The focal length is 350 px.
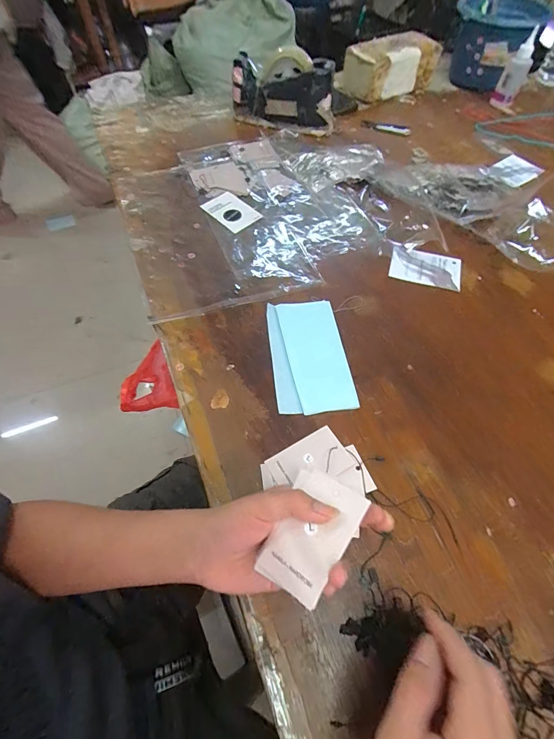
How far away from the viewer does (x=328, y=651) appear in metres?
0.285

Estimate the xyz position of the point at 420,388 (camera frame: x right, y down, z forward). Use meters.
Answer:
(0.171, 0.023, 0.420)

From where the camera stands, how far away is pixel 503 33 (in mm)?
716

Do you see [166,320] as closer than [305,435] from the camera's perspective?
No

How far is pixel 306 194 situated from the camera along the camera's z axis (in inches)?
23.74

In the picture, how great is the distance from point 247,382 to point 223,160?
1.540 ft

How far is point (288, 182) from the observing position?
0.620 meters

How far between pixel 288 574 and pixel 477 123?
34.75 inches

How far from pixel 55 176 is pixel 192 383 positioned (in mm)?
1872

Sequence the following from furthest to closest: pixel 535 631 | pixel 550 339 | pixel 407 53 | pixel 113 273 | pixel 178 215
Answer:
pixel 113 273 → pixel 407 53 → pixel 178 215 → pixel 550 339 → pixel 535 631

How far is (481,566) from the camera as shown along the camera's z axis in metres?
0.319

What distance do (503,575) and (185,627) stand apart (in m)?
0.408

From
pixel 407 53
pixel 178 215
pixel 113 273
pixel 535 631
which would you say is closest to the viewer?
pixel 535 631

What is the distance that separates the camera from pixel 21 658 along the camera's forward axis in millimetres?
262

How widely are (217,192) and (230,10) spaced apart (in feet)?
5.149

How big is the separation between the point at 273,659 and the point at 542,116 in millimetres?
1042

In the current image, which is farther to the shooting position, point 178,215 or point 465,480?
point 178,215

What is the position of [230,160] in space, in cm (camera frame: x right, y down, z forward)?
(-8.5, -38.4, 64.6)

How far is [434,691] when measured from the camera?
207 mm

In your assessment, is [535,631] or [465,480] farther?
[465,480]

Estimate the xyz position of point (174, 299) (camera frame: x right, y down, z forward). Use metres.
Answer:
(-0.142, -0.096, 0.486)

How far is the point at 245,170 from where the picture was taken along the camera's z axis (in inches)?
24.92

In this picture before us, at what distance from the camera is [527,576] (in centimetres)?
31.4
